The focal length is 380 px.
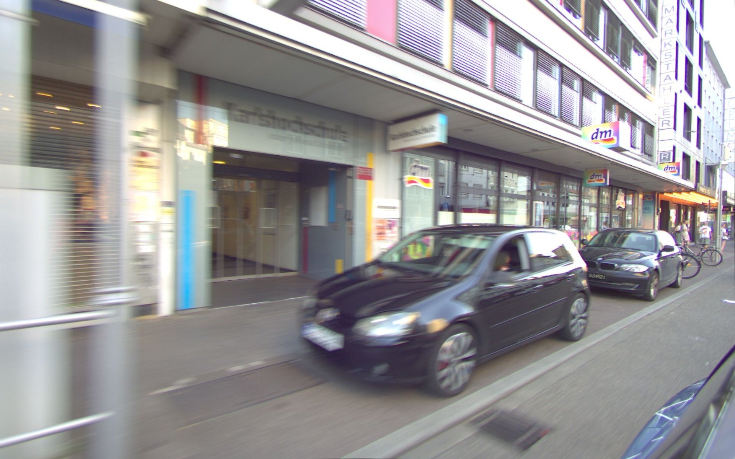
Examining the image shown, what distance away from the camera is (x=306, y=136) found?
685 cm

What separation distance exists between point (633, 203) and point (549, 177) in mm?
10851

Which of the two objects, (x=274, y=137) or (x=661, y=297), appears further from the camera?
(x=661, y=297)

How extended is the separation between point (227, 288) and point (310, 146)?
9.95ft

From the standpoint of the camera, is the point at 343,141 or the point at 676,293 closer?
the point at 343,141

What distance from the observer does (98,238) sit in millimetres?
4876

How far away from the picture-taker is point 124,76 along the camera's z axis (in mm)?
2023

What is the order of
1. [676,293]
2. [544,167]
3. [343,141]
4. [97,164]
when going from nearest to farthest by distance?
[97,164]
[343,141]
[676,293]
[544,167]

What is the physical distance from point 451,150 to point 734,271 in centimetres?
1159

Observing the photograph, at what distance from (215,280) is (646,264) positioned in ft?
28.8

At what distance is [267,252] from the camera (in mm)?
10638

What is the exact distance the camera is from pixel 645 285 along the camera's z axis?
7.50 metres

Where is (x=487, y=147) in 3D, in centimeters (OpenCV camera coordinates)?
(341, -205, 1038)

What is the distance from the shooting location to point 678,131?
24531 millimetres

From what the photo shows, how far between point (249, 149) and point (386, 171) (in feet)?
10.1

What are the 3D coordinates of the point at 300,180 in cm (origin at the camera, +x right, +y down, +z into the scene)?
(-150, -104, 921)

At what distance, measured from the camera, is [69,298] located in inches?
199

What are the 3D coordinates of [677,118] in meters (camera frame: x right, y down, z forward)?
(18.16, -5.91, 21.95)

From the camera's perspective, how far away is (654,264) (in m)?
7.68

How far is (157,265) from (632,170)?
17.2 meters

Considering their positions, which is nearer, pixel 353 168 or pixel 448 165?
pixel 353 168

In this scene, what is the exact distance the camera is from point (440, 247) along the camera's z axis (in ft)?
17.5

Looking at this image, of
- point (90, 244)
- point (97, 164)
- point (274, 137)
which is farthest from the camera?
point (274, 137)
